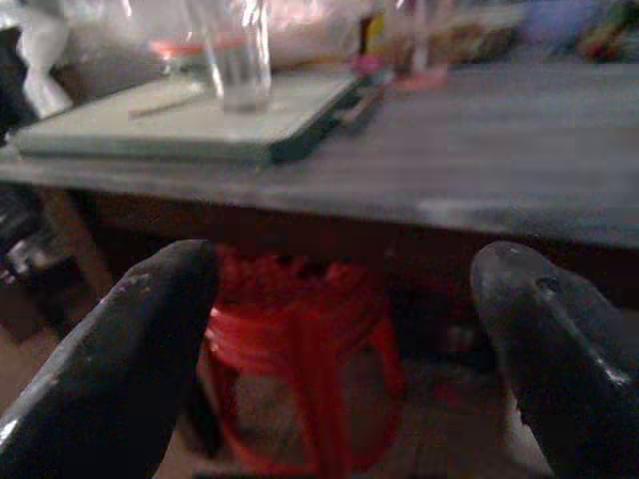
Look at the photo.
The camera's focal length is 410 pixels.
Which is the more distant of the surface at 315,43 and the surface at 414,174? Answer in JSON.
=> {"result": "surface at 315,43"}
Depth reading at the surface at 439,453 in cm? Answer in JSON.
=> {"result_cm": 84.0}
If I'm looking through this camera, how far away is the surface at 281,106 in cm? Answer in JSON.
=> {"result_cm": 43.1}
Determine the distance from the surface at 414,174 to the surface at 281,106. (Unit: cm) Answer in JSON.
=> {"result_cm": 18.3}
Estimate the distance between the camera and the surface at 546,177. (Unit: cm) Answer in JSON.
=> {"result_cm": 29.5}
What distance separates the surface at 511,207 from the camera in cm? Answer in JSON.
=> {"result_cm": 26.8}
